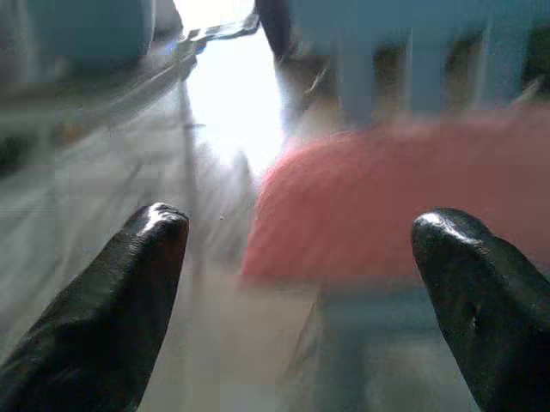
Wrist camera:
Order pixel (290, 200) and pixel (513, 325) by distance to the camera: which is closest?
pixel (513, 325)
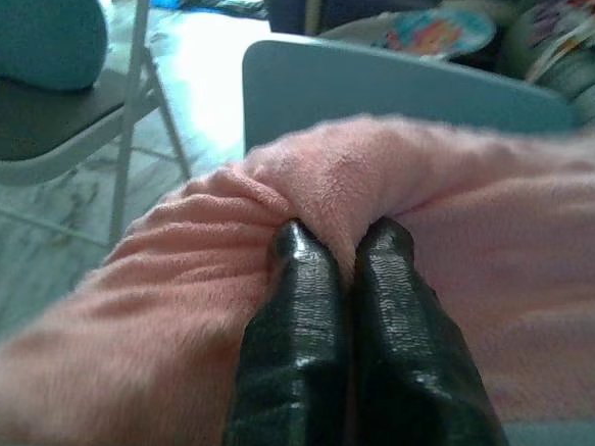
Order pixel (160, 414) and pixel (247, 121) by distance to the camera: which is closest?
pixel (160, 414)
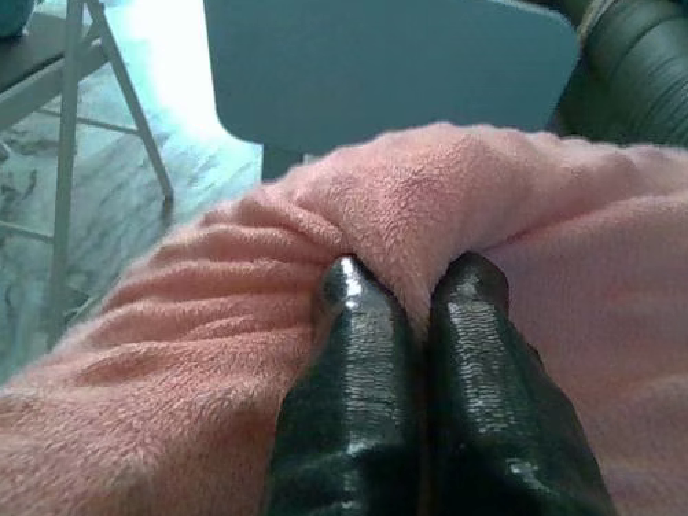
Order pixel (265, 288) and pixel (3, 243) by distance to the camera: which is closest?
pixel (265, 288)
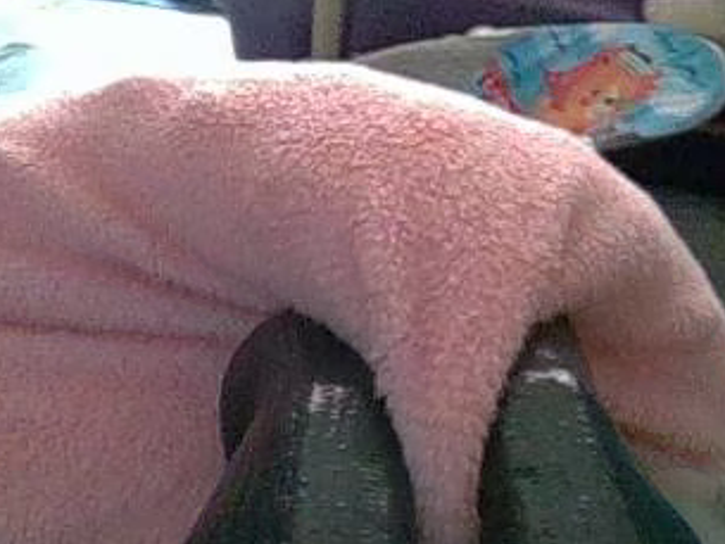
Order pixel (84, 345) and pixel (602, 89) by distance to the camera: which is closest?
pixel (84, 345)
